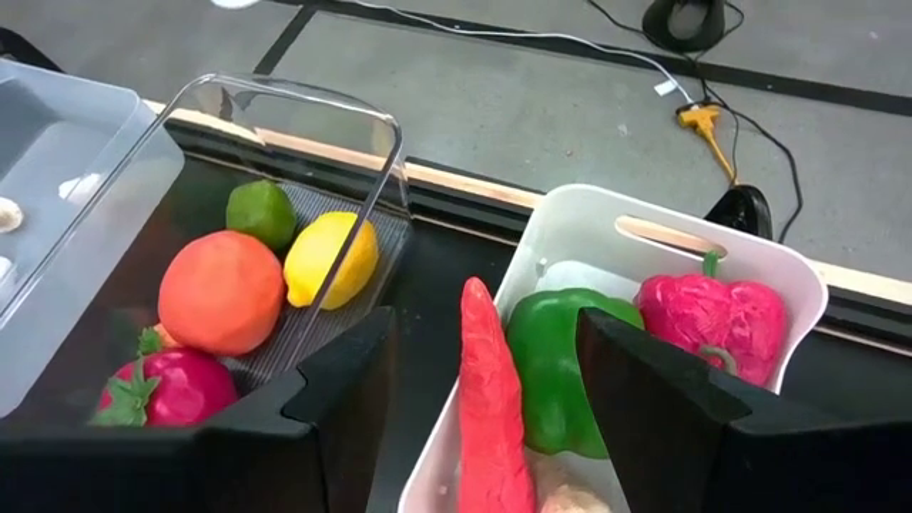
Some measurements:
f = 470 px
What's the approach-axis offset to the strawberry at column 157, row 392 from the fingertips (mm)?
106
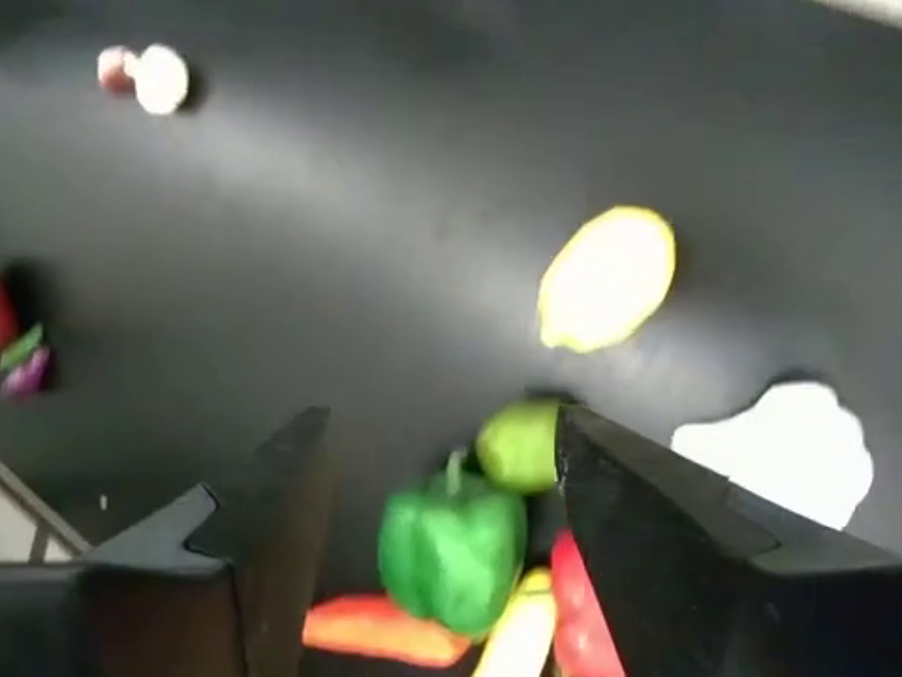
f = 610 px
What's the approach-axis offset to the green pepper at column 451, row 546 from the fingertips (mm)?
144
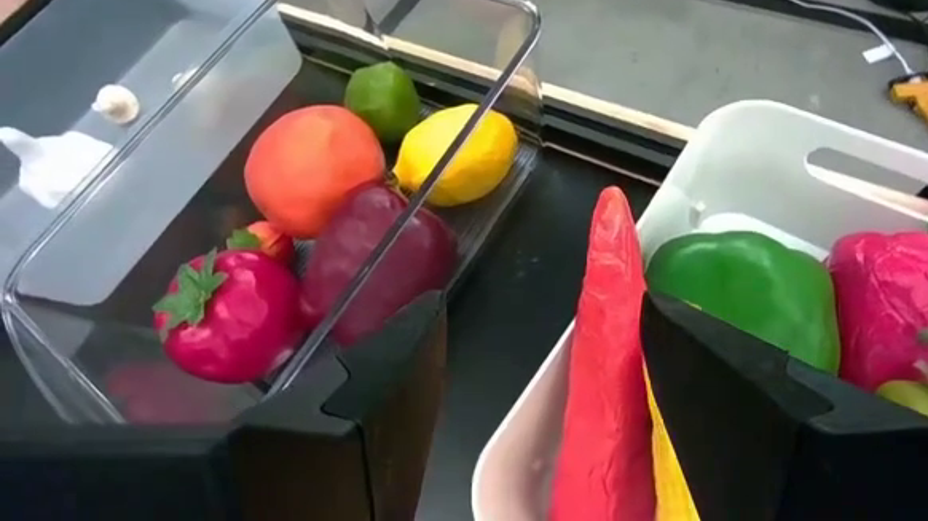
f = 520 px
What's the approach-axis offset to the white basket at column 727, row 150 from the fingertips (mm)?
125
